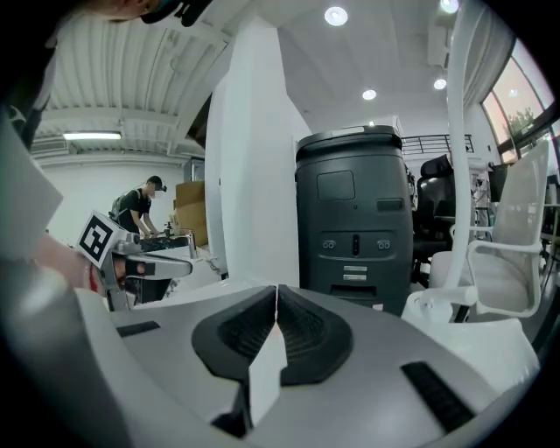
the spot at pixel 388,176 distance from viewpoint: 44 cm.
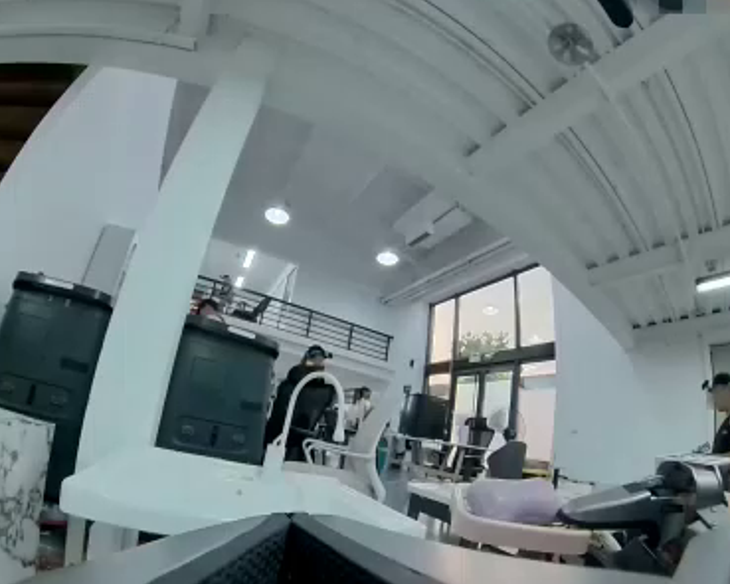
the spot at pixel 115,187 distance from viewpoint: 184 cm.
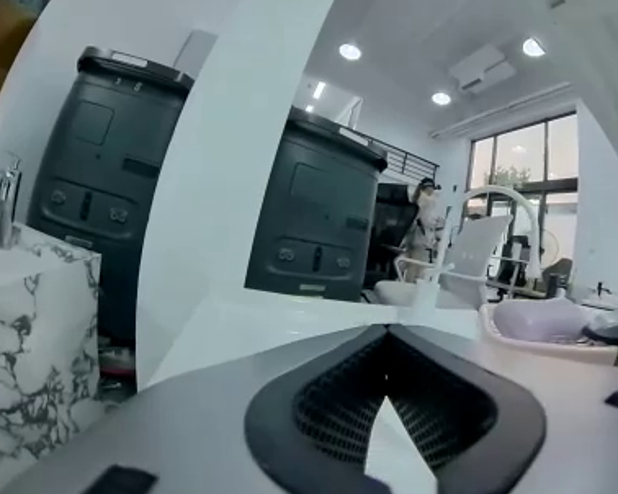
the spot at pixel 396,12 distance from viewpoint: 329 cm.
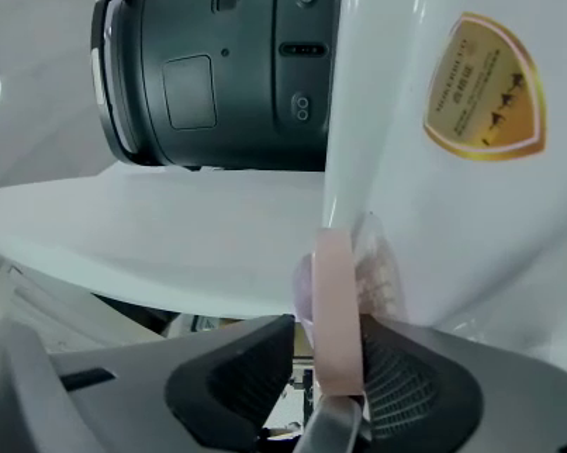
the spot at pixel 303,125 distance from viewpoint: 43 cm.
